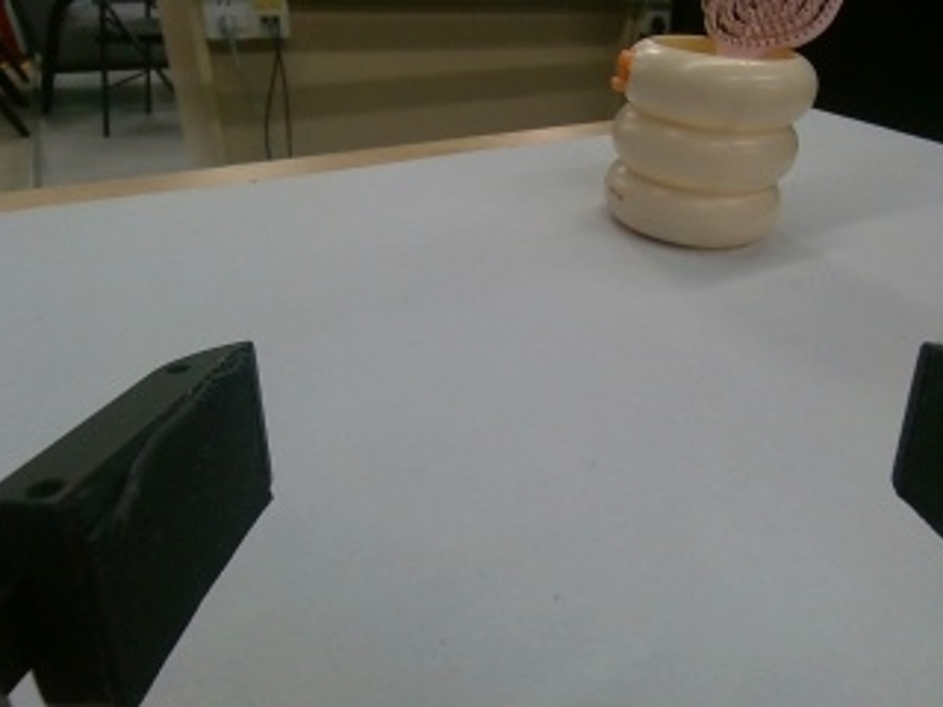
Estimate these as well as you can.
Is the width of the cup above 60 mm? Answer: yep
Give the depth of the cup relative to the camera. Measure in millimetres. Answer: 328 mm
